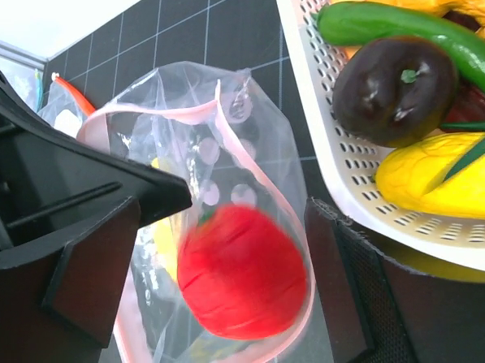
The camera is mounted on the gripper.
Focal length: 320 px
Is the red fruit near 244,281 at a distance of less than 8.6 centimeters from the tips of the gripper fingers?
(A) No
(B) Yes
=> B
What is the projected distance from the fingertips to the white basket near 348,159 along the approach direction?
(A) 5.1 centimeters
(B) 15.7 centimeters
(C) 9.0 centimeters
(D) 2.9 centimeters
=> A
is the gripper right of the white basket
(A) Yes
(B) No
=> B
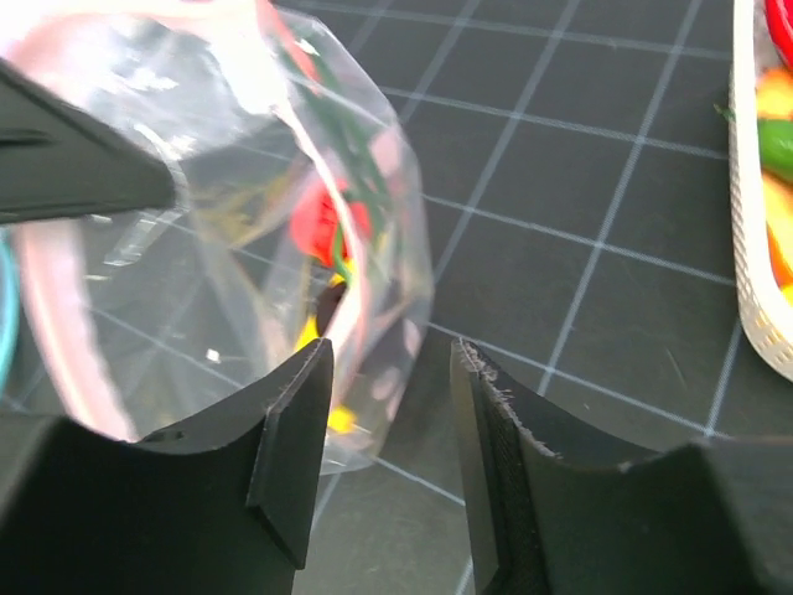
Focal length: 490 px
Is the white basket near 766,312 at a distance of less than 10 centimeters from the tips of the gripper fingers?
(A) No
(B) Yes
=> A
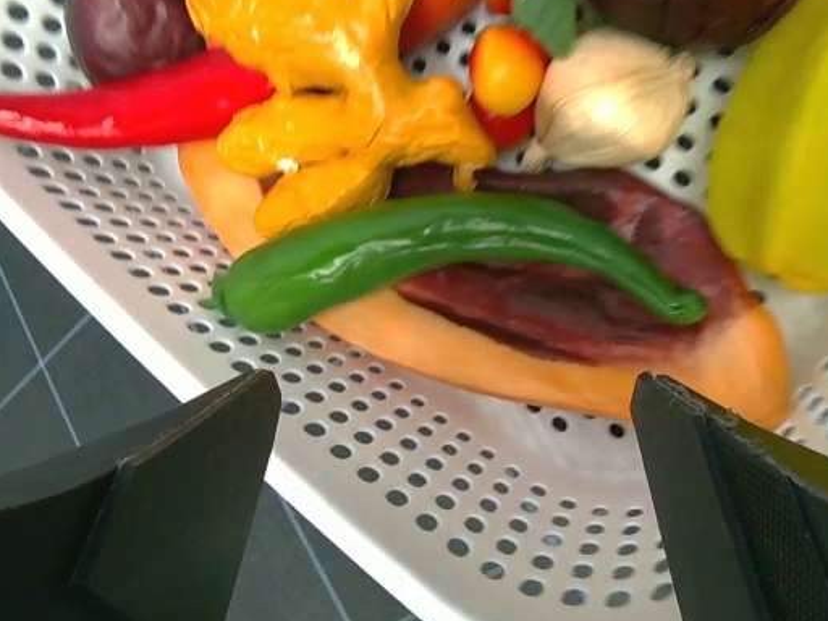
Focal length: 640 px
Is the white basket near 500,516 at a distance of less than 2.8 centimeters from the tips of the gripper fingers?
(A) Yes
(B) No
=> B
